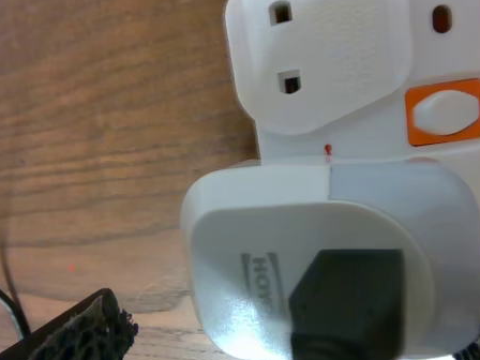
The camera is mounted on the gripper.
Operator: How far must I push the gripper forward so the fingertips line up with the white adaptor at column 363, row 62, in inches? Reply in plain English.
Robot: The axial distance from the jaws to the white adaptor at column 363, row 62 is 0.9 inches.
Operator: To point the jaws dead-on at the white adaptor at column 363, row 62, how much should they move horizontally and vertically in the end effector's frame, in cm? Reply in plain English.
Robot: To center the white adaptor at column 363, row 62 on the tool axis, the gripper moves 2.4 centimeters to the right and 6.2 centimeters up.
